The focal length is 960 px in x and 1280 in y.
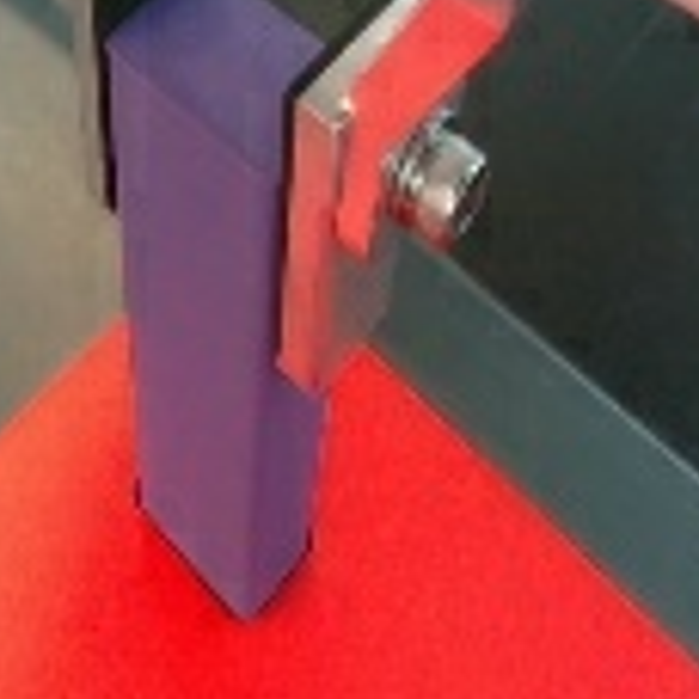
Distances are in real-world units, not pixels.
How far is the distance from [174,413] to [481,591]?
73 millimetres

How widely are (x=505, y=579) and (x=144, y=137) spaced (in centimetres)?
10.9

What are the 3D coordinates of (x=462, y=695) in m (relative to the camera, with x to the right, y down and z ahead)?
(0.022, 0.051, 0.189)

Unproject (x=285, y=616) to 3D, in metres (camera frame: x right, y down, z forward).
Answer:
(-0.013, 0.040, 0.191)

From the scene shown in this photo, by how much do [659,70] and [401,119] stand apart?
163 millimetres

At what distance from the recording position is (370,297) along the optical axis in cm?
13.8

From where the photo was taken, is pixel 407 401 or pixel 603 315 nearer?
pixel 407 401

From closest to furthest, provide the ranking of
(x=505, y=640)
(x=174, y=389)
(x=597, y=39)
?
(x=174, y=389) → (x=505, y=640) → (x=597, y=39)

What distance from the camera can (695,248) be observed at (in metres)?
0.268

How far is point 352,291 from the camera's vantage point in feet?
0.440

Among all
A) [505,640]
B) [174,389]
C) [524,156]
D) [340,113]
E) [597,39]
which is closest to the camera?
[340,113]

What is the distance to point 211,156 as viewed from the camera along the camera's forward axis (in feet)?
0.419

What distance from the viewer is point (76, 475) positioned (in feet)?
0.655

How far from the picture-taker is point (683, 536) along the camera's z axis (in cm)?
27.6

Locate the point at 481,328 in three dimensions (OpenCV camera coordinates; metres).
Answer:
(0.039, -0.004, 0.301)

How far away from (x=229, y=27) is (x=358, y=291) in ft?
0.107

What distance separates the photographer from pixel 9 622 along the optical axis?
181 mm

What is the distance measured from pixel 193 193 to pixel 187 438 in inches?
1.74

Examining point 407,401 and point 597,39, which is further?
point 597,39

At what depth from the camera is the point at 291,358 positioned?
0.138m

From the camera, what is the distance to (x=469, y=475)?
215mm

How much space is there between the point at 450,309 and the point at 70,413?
13.4 centimetres

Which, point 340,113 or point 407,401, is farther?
point 407,401
